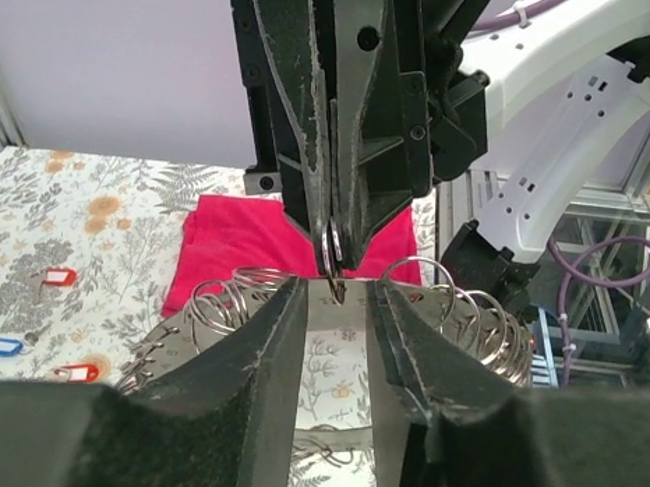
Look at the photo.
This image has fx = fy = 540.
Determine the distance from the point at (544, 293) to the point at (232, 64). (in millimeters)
541 mm
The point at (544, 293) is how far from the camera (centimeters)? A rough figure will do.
68 cm
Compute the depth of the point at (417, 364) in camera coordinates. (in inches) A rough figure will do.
3 in
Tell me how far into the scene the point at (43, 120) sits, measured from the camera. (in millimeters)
918 mm
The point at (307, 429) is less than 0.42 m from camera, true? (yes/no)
no
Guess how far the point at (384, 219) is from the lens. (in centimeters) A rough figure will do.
20 cm
